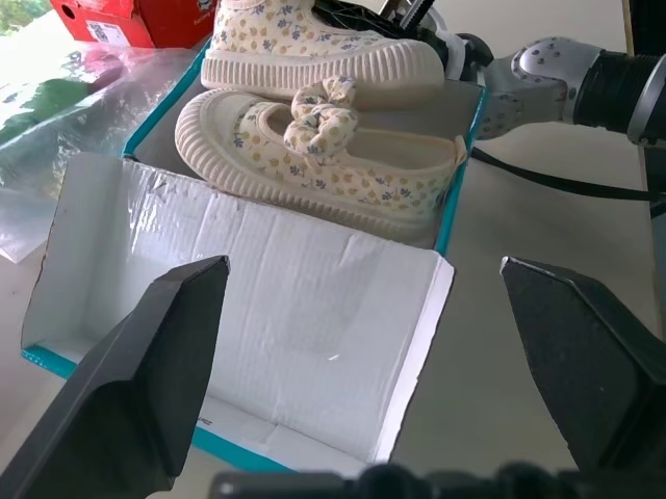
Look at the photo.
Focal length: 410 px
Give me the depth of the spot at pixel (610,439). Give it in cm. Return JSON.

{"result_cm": 6.5}

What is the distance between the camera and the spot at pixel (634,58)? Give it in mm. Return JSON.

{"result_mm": 282}

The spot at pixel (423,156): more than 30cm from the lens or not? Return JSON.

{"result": false}

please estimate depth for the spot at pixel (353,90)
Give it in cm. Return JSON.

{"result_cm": 21.6}

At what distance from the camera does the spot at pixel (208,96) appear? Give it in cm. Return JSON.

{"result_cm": 23.2}

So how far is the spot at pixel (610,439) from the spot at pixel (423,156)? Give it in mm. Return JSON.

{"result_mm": 177}

